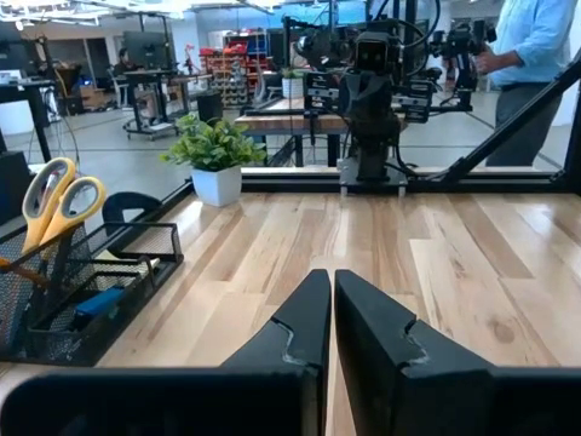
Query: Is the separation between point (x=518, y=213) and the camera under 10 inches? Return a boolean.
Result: False
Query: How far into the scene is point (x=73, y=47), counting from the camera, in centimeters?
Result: 454.6 centimeters
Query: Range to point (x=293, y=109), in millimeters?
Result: 1910 millimeters
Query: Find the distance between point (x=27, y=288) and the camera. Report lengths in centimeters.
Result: 34.1 centimeters
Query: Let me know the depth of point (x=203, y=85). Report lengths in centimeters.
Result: 482.8 centimeters
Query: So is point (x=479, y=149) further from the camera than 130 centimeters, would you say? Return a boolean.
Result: False
